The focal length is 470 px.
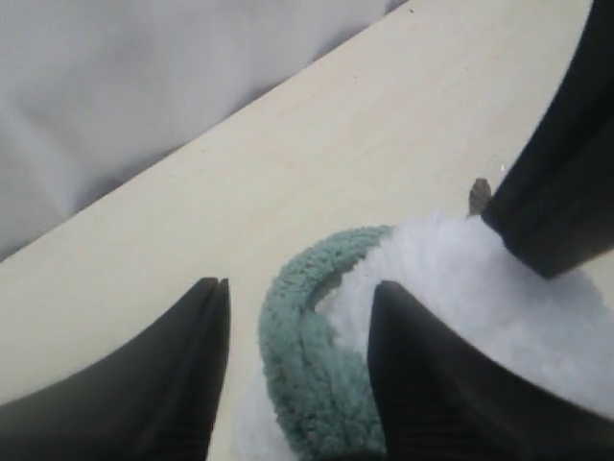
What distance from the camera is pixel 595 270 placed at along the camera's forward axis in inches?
13.67

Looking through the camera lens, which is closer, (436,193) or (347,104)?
(436,193)

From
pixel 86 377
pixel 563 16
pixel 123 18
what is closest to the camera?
pixel 86 377

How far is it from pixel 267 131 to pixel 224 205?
0.11m

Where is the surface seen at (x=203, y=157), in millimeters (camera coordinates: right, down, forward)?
(-105, -55, 492)

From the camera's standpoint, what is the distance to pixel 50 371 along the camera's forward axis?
0.34 meters

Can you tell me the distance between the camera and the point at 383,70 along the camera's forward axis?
0.57 metres

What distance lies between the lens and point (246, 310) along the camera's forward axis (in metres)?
0.36

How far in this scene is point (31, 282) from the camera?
1.304 ft

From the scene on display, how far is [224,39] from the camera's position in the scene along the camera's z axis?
496mm

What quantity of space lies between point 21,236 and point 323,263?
0.37m

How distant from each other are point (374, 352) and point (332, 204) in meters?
0.32

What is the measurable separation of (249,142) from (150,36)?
137 millimetres

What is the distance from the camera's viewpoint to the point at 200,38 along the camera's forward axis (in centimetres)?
47.4

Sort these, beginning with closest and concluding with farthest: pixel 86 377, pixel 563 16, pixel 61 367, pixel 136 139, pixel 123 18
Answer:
1. pixel 86 377
2. pixel 61 367
3. pixel 123 18
4. pixel 136 139
5. pixel 563 16

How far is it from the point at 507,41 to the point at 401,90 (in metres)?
0.16

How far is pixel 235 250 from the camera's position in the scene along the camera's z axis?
400 mm

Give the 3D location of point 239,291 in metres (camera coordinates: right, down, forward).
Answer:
(-0.051, 0.064, 0.371)

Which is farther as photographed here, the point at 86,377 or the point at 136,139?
the point at 136,139

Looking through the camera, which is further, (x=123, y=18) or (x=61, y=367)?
(x=123, y=18)

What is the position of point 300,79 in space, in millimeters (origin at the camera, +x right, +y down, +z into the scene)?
(-5, -158, 575)

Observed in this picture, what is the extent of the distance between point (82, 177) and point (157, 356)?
42.1cm

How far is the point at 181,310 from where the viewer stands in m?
0.09
